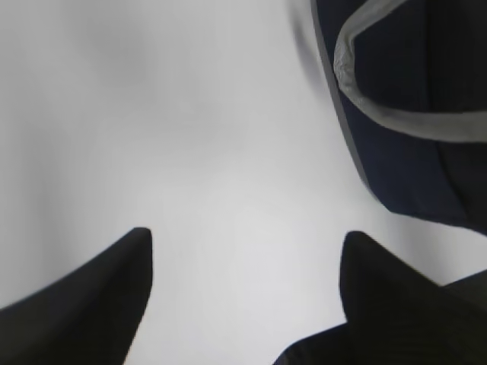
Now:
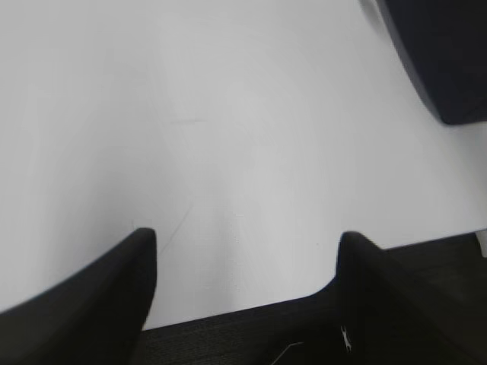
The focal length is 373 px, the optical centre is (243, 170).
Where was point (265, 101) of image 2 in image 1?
[200, 198]
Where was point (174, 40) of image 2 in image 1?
[88, 137]
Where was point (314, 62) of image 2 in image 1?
[246, 143]
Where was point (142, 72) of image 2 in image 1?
[62, 184]
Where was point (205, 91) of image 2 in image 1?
[135, 196]
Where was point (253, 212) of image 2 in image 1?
[201, 316]
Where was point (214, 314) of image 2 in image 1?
out of view
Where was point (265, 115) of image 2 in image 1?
[202, 214]
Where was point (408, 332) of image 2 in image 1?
on the gripper
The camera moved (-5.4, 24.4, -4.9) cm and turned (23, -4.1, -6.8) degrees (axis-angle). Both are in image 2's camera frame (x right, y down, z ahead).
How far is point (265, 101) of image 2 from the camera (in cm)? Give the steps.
Same point in image 1: (200, 198)
Lens distortion: small
With the camera's turn undone = (200, 198) rotated by (-23, 4.1, 6.8) degrees = (211, 357)
Shift in y = 357 - 101 = 256 px
Pixels from centre = 357 - 170 = 187 px
Depth = (focal length × move down - pixels from centre × move ahead) / shift = (373 × 24.4 - 187 × (-4.9)) / 256 = (9101.2 - (-916.3)) / 256 = 10017.5 / 256 = 39.1 cm
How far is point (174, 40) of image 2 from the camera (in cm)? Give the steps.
Same point in image 1: (88, 137)
Lens distortion: small
With the camera's turn undone = (88, 137) rotated by (-23, 4.1, 6.8) degrees = (110, 272)
Shift in y = 272 - 40 = 232 px
Pixels from centre = 272 - 170 = 102 px
Depth = (focal length × move down - pixels from centre × move ahead) / shift = (373 × 24.4 - 102 × (-4.9)) / 232 = (9101.2 - (-499.8)) / 232 = 9601 / 232 = 41.4 cm
